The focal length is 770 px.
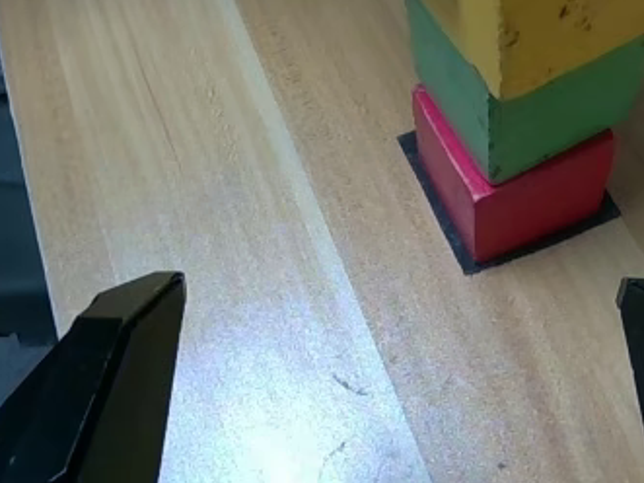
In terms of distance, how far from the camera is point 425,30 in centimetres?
18.2

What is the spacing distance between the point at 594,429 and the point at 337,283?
0.082m

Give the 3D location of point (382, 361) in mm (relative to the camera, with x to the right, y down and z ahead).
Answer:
(17, 34, 215)

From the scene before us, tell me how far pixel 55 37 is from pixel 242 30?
2.89 inches

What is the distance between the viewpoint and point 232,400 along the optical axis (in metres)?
0.218

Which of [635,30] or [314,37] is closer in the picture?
[635,30]

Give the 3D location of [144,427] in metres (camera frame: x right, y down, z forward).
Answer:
(-0.024, 0.026, 0.105)

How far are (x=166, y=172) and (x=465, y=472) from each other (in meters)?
0.136

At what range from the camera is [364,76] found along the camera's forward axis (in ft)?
0.855

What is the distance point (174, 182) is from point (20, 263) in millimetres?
230

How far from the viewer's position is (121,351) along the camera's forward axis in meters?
0.098

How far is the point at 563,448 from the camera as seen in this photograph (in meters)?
0.195

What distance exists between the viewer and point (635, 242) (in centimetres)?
21.6

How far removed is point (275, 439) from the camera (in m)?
0.211

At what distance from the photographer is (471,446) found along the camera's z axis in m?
0.200

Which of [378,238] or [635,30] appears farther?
[378,238]

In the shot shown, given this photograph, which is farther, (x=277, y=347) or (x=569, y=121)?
(x=277, y=347)

